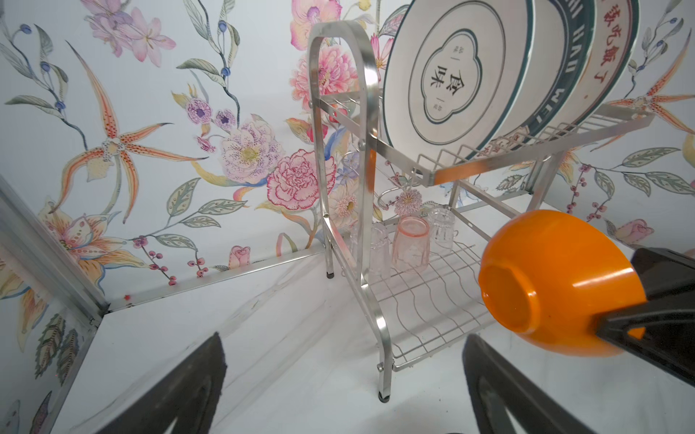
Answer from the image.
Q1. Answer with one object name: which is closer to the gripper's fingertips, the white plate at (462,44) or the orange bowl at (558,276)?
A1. orange bowl

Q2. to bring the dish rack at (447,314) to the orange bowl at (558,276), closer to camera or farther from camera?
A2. closer

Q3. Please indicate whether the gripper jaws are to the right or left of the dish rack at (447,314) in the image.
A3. left

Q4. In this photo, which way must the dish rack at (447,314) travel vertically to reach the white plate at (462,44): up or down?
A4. up

